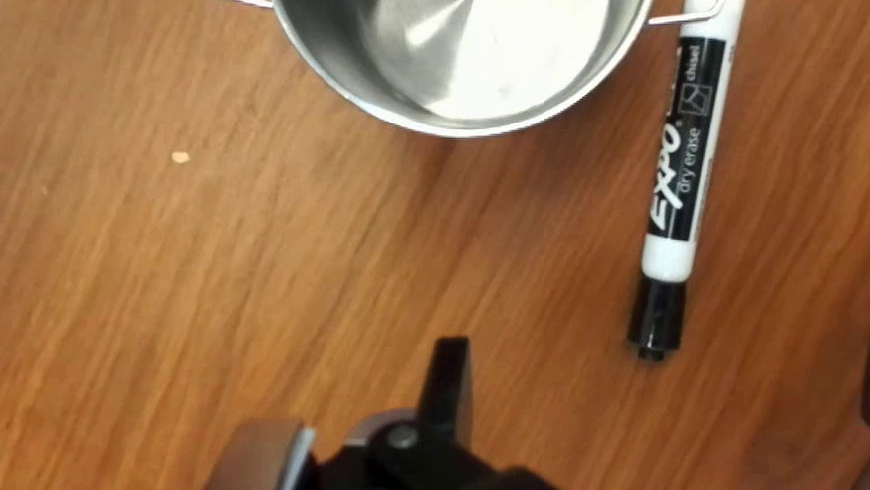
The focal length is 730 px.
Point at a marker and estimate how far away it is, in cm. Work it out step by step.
Location: (692, 145)
Opposite edges: (656, 166), (710, 176)
Apparent size = √((710 − 656)² + (176 − 166)²) = 55 px
True size ≈ 1.7 cm
Depth = focal length × true size ÷ apparent size = 730 × 1.7 ÷ 55 = 22.6 cm
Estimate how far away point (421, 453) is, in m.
0.110
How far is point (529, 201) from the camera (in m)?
0.247
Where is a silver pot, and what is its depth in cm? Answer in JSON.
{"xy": [496, 65], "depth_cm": 23.5}
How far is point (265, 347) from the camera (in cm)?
25.7
